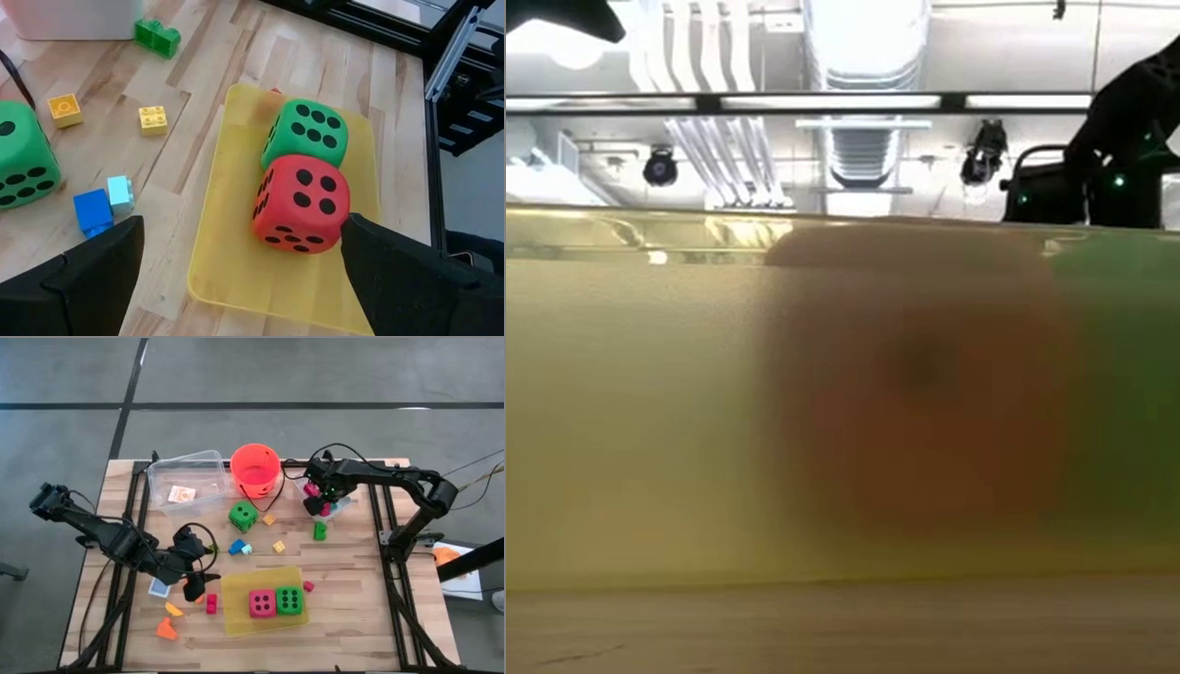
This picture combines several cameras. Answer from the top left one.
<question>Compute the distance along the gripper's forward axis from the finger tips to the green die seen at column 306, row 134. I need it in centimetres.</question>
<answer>about 23.1 cm</answer>
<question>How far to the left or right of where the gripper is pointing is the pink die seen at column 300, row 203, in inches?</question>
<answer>right 2.9 in</answer>
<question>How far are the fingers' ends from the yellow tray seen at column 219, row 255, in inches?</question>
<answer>about 9.5 in</answer>
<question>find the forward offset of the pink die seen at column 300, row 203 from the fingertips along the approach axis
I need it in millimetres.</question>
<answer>about 168 mm</answer>
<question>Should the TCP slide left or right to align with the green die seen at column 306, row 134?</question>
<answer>right</answer>
